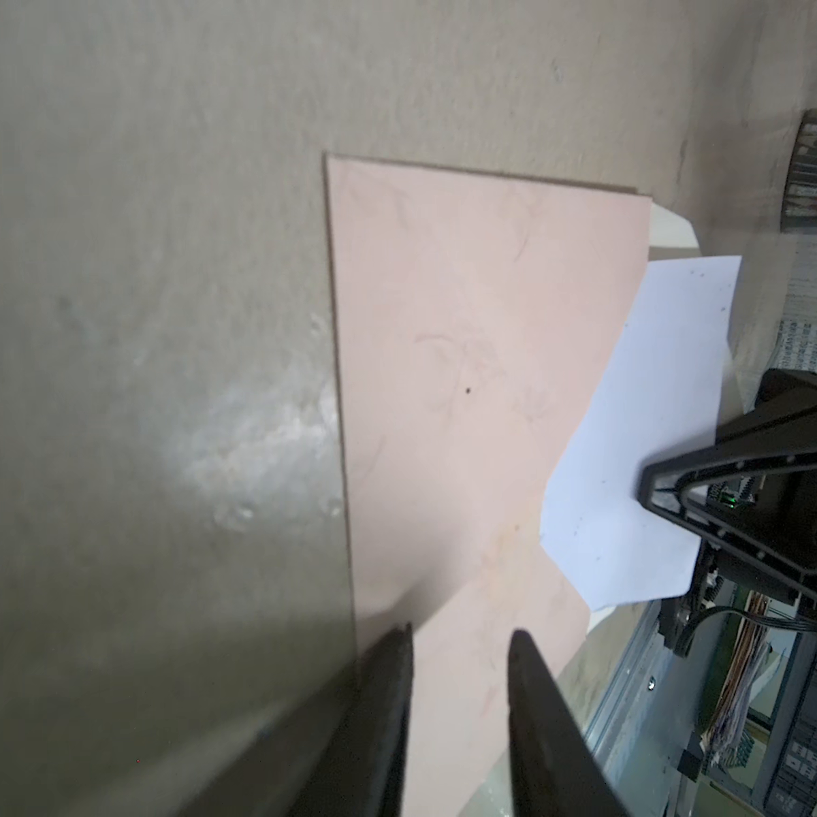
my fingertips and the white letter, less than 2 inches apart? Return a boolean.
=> false
